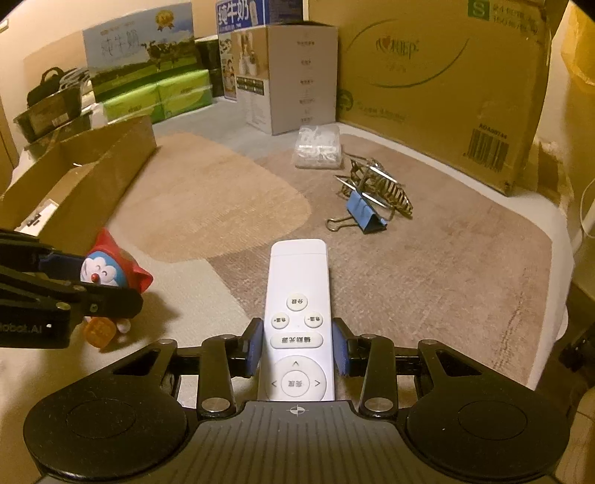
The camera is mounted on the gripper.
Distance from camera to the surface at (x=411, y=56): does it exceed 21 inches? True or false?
false
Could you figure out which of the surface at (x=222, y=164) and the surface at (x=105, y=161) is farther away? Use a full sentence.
Of the surface at (x=222, y=164) and the surface at (x=105, y=161), the one sitting further away is the surface at (x=222, y=164).
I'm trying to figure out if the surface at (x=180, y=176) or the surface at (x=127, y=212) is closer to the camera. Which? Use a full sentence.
Looking at the surface at (x=180, y=176) and the surface at (x=127, y=212), what sits nearer the lens is the surface at (x=127, y=212).
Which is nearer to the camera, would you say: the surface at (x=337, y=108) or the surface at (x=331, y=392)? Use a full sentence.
When the surface at (x=337, y=108) and the surface at (x=331, y=392) are compared by distance to the camera, the closer is the surface at (x=331, y=392).
